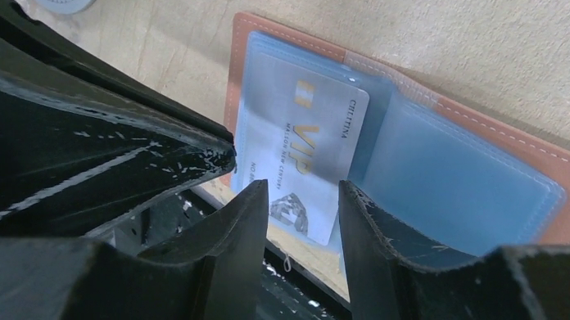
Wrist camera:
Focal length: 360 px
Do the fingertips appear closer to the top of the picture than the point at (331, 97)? No.
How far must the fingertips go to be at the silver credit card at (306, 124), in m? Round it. That's about 0.03 m.
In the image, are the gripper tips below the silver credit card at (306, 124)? Yes.
